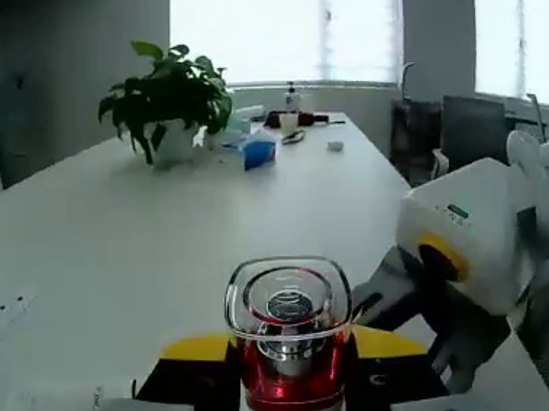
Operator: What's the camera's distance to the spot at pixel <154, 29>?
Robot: 2.06m.
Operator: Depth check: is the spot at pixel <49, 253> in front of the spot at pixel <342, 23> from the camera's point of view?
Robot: Yep.
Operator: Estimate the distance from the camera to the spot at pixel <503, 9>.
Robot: 1.65m.
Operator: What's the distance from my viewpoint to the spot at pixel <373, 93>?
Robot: 2.08m.
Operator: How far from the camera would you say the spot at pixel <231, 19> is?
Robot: 2.04m.
